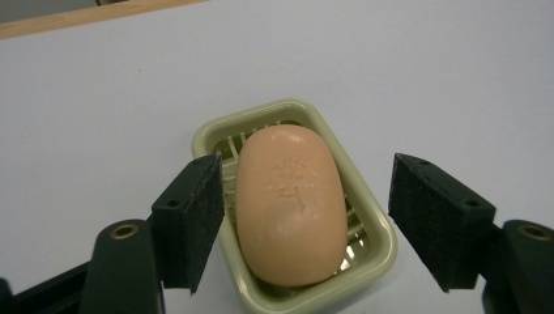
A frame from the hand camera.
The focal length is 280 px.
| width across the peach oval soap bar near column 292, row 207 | 2.1 inches. |
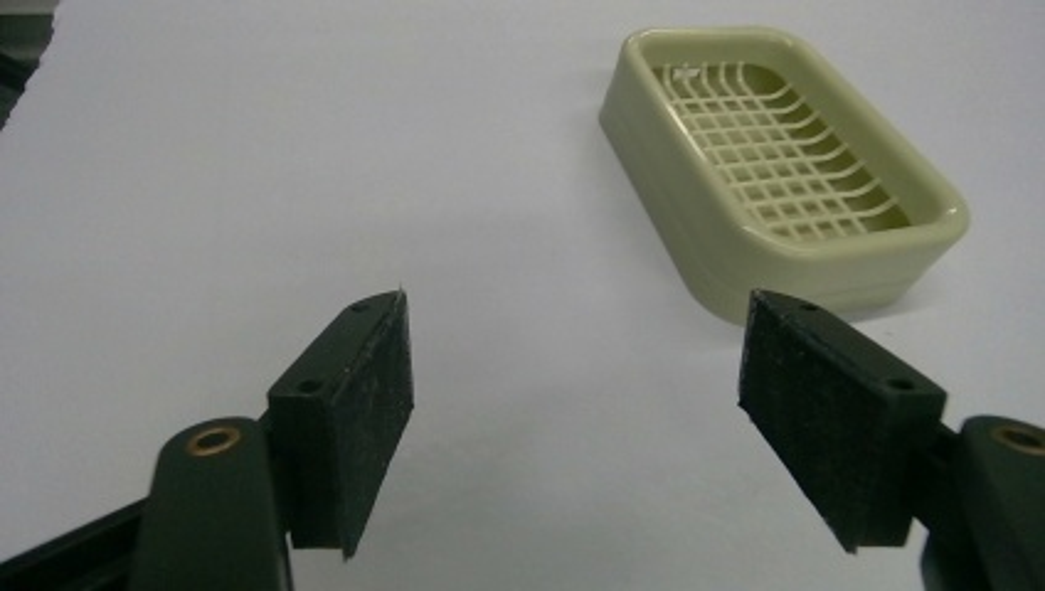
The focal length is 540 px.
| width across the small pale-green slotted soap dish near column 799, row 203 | 5.1 inches. |
